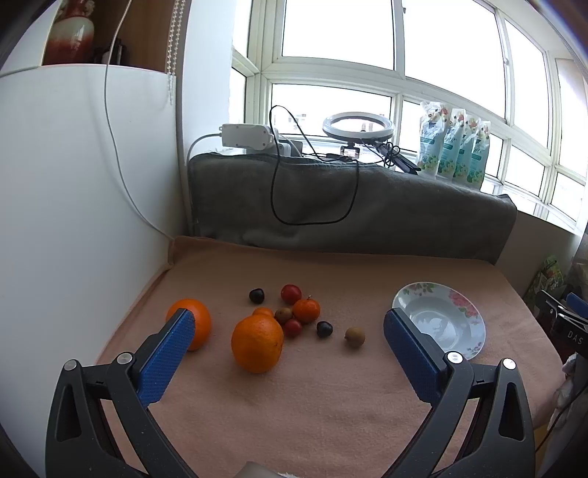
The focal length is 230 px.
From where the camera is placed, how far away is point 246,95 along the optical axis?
923 millimetres

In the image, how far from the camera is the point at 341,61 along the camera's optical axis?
0.83 meters

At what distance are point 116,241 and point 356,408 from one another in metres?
0.40

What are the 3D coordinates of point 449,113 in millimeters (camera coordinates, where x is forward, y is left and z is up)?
(431, -443, 363)

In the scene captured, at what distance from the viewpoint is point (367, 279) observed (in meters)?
0.42

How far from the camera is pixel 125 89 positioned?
0.21m

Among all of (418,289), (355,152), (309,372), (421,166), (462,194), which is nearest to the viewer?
(309,372)

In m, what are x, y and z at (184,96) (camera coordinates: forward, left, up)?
(0.360, 0.220, 0.309)

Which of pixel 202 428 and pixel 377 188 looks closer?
pixel 202 428

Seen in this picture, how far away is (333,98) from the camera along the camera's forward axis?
1.00 meters

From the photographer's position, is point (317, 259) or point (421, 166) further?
point (421, 166)

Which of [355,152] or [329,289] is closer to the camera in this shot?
[329,289]

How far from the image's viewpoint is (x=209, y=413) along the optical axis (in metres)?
0.19

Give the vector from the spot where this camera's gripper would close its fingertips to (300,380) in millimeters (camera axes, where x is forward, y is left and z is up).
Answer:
(112, -13, -133)

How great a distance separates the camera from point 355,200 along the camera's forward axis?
1.369ft

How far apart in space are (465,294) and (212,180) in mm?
587

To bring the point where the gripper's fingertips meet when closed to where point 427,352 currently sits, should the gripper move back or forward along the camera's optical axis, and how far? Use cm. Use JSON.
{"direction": "back", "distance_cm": 6.4}

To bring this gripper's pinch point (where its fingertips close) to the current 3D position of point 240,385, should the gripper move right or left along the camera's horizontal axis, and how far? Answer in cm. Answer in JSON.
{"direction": "left", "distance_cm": 6.0}

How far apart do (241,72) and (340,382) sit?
3.699ft

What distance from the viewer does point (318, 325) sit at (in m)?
0.31

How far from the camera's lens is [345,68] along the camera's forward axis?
85.0cm

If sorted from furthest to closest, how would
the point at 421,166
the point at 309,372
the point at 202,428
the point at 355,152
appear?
the point at 355,152, the point at 421,166, the point at 309,372, the point at 202,428

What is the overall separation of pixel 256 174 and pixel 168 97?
9.62 inches

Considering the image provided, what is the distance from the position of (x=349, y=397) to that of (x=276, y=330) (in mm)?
123

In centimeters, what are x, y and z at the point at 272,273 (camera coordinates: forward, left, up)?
(42.9, 3.2, -5.5)

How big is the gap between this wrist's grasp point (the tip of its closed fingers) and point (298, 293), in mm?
235

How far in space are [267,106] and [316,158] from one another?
0.79 meters
